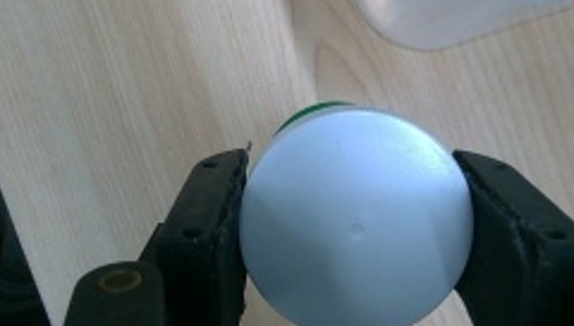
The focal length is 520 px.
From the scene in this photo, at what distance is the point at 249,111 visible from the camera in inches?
7.79

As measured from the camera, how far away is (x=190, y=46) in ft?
0.65

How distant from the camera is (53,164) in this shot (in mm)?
199

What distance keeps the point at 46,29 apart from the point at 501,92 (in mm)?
174

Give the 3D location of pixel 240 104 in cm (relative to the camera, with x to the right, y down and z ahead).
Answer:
(-1.7, -2.2, 19.8)

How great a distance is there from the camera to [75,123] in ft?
0.65

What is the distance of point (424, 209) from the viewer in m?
0.09

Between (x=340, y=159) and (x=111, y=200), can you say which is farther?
(x=111, y=200)

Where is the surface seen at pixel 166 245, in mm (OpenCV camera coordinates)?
(-17, 11, 73)

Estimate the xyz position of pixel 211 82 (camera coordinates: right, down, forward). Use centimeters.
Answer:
(-2.8, -3.0, 19.8)

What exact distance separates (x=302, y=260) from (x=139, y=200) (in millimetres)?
127

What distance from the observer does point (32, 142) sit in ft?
0.65

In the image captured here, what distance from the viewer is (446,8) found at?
0.645ft

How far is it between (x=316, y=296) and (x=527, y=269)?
0.03 metres

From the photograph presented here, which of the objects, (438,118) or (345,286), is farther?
(438,118)

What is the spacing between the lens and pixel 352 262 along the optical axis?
8.6cm

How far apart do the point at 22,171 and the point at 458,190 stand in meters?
0.17

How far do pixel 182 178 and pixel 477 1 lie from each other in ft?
0.43

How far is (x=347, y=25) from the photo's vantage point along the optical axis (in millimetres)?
197

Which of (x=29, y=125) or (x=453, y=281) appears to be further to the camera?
(x=29, y=125)

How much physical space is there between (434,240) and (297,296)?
0.02 m
